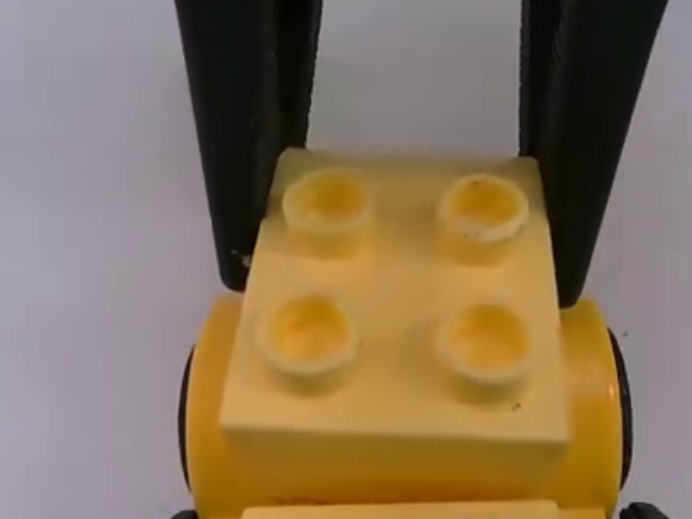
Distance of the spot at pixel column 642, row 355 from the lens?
11.9 cm
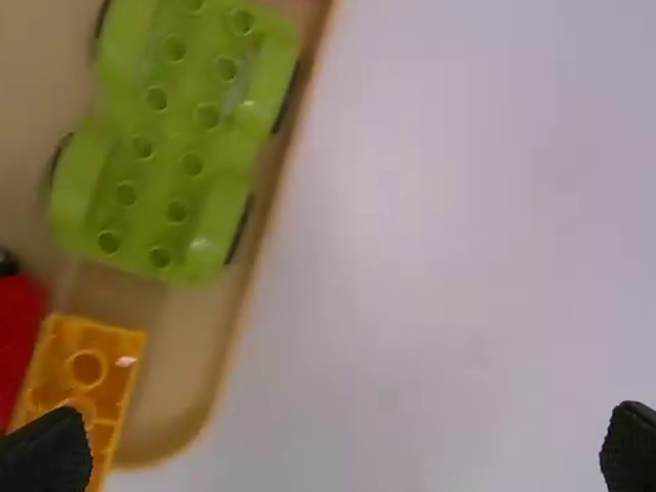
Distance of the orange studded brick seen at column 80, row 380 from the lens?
17.9 cm
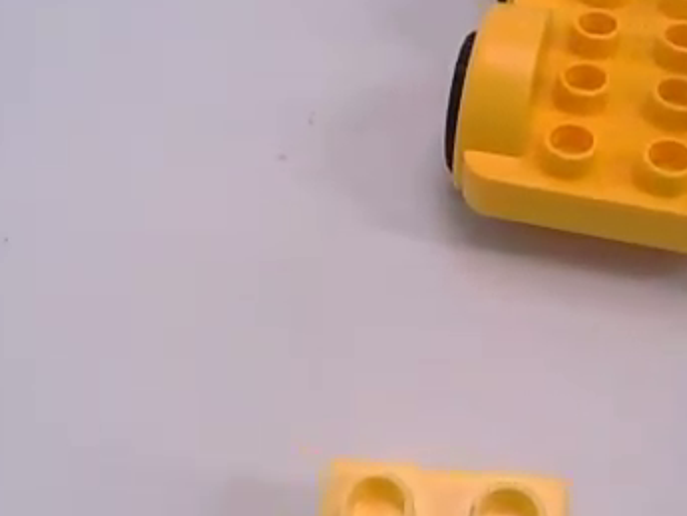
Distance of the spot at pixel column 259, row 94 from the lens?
18.0 cm
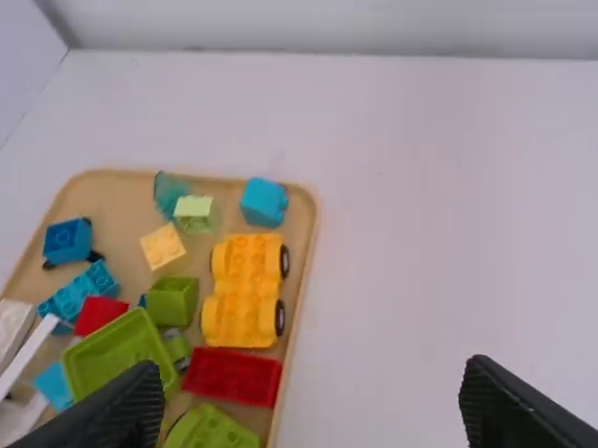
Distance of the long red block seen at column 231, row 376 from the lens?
28.5 cm
